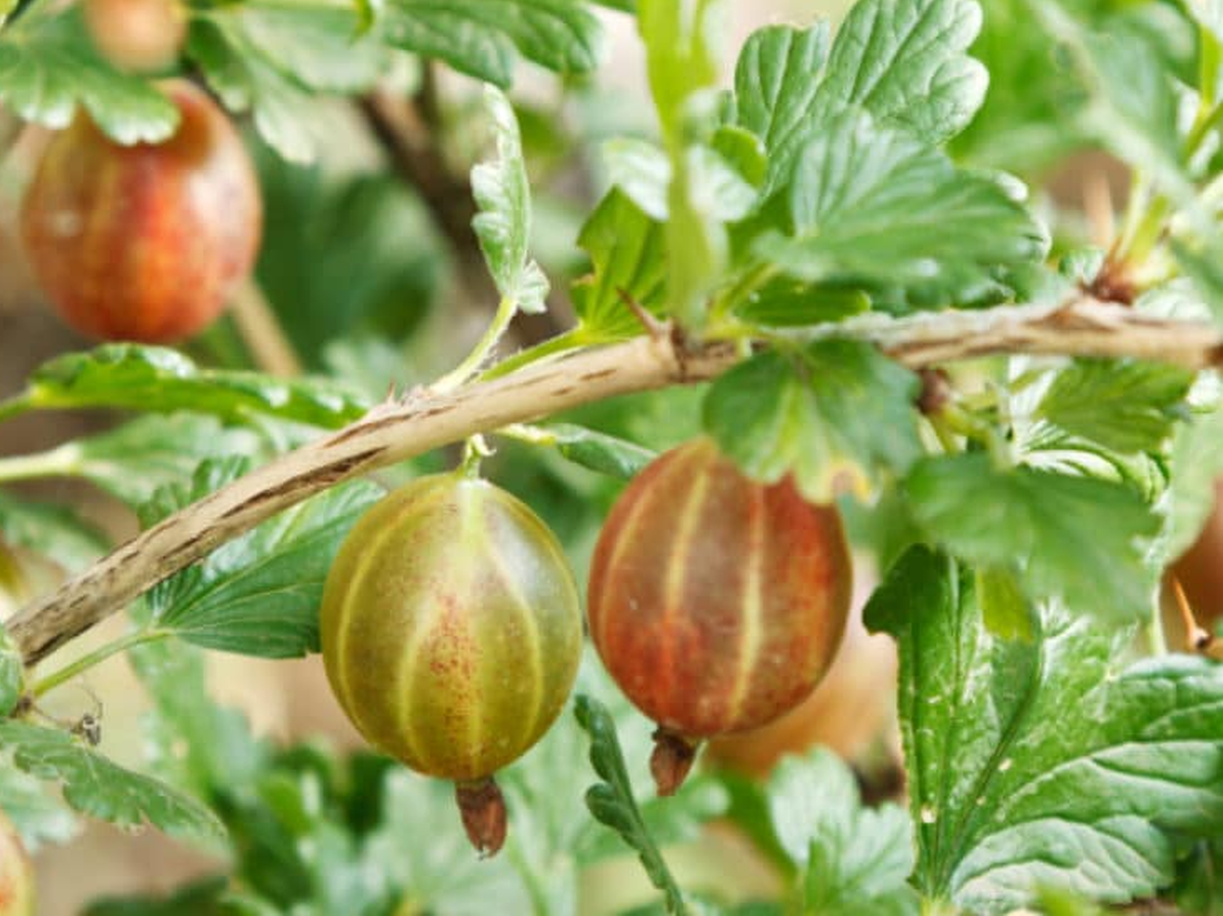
Input: Estimate depth: the spot at x=490, y=630. (Unit: centimetres) Round it. Answer in a sentence.
Output: By my estimate, the spot at x=490, y=630 is 18 centimetres from the camera.
Input: What's the distance between the gooseberry near x=454, y=635 and the green leaf near x=184, y=387? (Unit: centimetres) Round it. Answer in a sentence.
Output: A straight line from the gooseberry near x=454, y=635 to the green leaf near x=184, y=387 would be 5 centimetres long.
Input: Determine whether the gooseberry near x=454, y=635 is positioned at a distance of less than 42 centimetres from the camera.
Output: Yep
Input: Estimate how far from the lens the green leaf near x=184, y=387 is. (Unit: centimetres) Round it. Answer in a sentence.
Output: Looking through the camera, the green leaf near x=184, y=387 is about 22 centimetres away.
